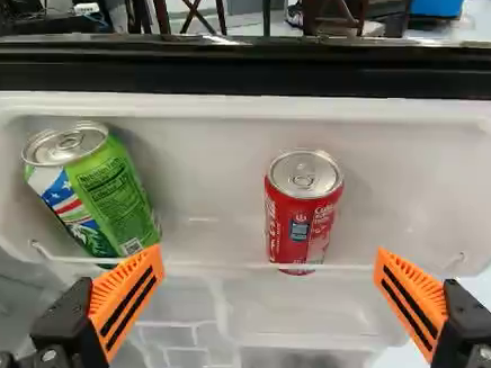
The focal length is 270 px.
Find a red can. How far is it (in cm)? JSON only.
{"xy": [303, 209], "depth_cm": 18.0}
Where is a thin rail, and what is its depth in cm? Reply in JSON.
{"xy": [213, 266], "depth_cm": 22.5}
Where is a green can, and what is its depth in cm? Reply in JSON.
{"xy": [105, 195], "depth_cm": 19.0}
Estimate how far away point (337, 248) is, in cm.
25.5
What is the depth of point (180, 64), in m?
0.175
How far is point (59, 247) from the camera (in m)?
0.232
